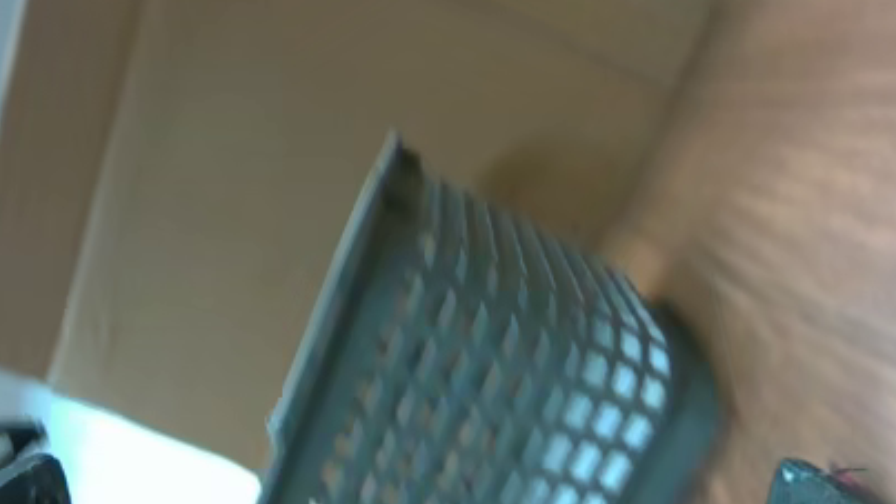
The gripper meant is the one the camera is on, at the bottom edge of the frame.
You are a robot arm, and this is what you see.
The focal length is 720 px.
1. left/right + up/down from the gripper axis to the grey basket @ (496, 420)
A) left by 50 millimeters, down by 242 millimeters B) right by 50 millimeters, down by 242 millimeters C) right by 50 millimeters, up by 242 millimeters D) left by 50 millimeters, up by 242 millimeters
B
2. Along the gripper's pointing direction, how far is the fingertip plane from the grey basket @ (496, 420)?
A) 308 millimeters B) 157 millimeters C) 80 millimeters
A
